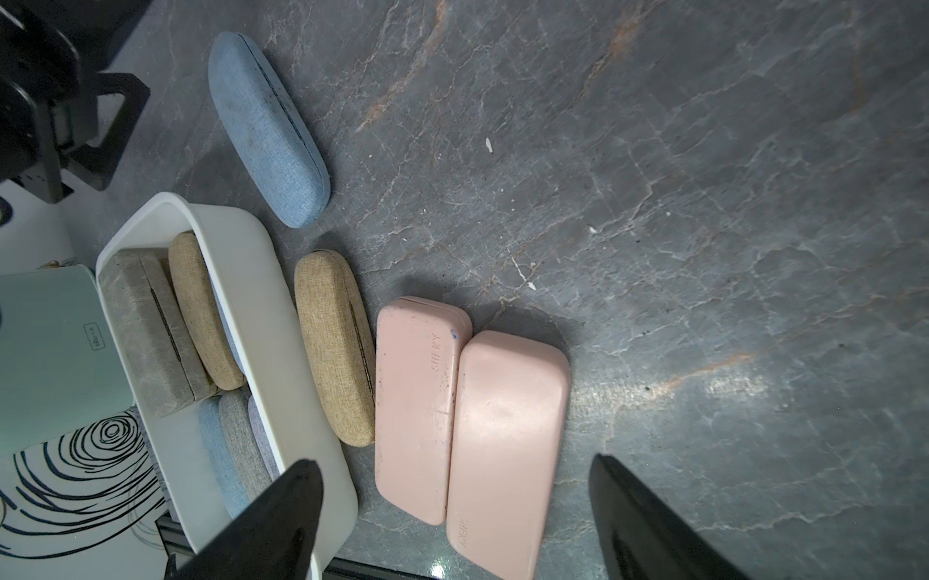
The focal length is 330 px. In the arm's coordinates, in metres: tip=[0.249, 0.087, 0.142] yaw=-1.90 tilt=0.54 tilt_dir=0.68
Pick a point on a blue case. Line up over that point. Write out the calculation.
Blue case: pixel (266, 127)
Spot straight below the gripper: (548, 340)
Error right in the picture ≈ -0.215 m
Error up in the picture ≈ 0.136 m
Picture right, in the arm's axes = (cos(yaw), sin(yaw)) = (cos(-1.90), sin(-1.90)) = (-0.323, -0.946)
Picture up, in the arm's axes = (-sin(yaw), cos(yaw)) = (0.946, -0.323)
Move = error right * picture right + error up * picture up = -0.215 * (-0.323, -0.946) + 0.136 * (0.946, -0.323) = (0.198, 0.159) m
Goal = tip + move = (0.249, 0.087) + (0.198, 0.159) = (0.447, 0.246) m
Distance to move = sqrt(0.198^2 + 0.159^2) = 0.254 m
Lined up before the move (within 0.02 m)? 0.254 >= 0.02, so no
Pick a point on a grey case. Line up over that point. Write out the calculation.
Grey case: pixel (166, 371)
Spot straight below the gripper: (548, 340)
Error right in the picture ≈ -0.365 m
Error up in the picture ≈ -0.071 m
Picture right, in the arm's axes = (cos(yaw), sin(yaw)) = (cos(-1.90), sin(-1.90)) = (-0.323, -0.946)
Picture up, in the arm's axes = (-sin(yaw), cos(yaw)) = (0.946, -0.323)
Move = error right * picture right + error up * picture up = -0.365 * (-0.323, -0.946) + (-0.071) * (0.946, -0.323) = (0.051, 0.368) m
Goal = tip + move = (0.249, 0.087) + (0.051, 0.368) = (0.300, 0.455) m
Distance to move = sqrt(0.051^2 + 0.368^2) = 0.372 m
Lined up before the move (within 0.02 m)? 0.372 >= 0.02, so no
